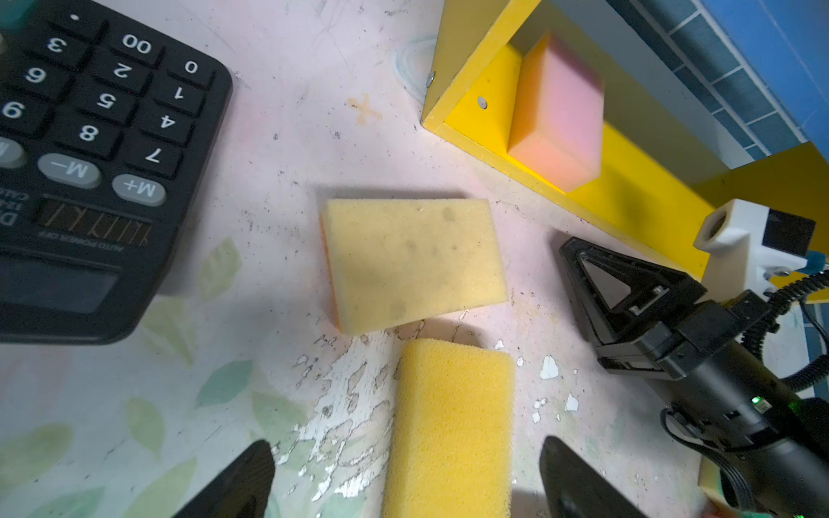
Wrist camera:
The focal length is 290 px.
Query: If you extend the line from the black calculator through the pink sponge located at <559, 96> beyond the pink sponge located at <559, 96>, does it keep heading left or right horizontally?
[A] right [B] left
Result: A
Query: Someone sharing the camera's viewpoint is told to glance toward the black calculator. With 12 o'clock straight ahead, should they glance nearer 3 o'clock or 9 o'clock?
[A] 9 o'clock [B] 3 o'clock
Result: A
Query: To hold on to the pink sponge located at <559, 96> for as long as possible while panning, which way should the camera go, left or right?
[A] left [B] right
Result: B
Query: To focus on the black calculator instead of the pink sponge located at <559, 96>, should a photographer set the lens nearer or farther?
[A] nearer [B] farther
Result: A
Query: If this image were a map with north pointing up, which of the yellow sponge located at <416, 265> or the black calculator would lie further north?
[A] the yellow sponge [B] the black calculator
Result: B
Query: After a quarter turn clockwise of the image, which of the yellow sponge located at <416, 265> or the black calculator lies closer to the left edge?
[A] the black calculator [B] the yellow sponge
Result: B
